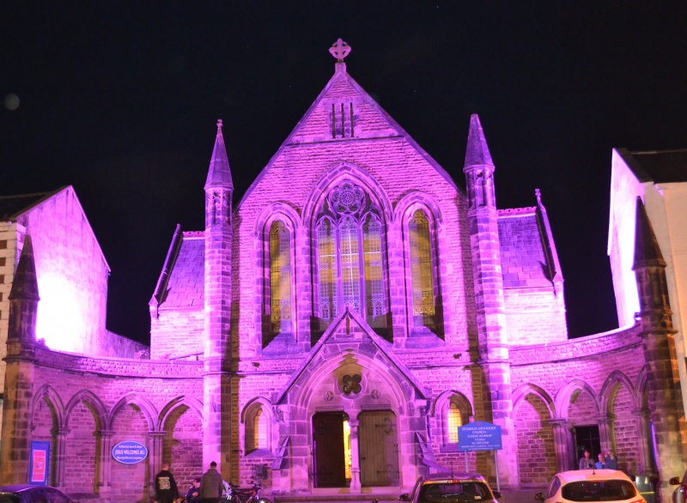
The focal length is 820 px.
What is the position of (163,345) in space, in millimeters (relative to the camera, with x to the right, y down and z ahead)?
(-7334, 3833, 33375)

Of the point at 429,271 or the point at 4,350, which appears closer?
the point at 4,350

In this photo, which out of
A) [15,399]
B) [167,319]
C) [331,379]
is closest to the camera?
[15,399]

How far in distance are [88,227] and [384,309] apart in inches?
513

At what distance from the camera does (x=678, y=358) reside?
23.7 metres

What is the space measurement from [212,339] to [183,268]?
6.82 m

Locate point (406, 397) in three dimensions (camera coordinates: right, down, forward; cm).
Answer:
(208, 483, 2703)

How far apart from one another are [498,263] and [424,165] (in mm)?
4802

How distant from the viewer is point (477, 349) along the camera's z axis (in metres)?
28.5

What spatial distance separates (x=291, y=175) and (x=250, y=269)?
3928mm

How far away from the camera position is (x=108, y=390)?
93.7 ft

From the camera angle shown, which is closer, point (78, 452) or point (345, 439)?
point (78, 452)

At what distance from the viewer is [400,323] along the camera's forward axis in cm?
2916

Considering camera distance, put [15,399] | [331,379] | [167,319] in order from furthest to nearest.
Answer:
[167,319] → [331,379] → [15,399]

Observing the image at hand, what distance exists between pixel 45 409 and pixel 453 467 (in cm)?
1360

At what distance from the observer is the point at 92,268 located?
3403 cm

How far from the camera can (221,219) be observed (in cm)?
3034

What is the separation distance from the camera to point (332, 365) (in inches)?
1102

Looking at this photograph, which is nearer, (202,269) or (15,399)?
(15,399)

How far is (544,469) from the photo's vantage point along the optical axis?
27719 mm

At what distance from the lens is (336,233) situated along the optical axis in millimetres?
30734

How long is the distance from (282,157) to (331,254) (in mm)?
4261

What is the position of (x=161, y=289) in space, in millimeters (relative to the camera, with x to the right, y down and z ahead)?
(-7584, 1596, 34188)
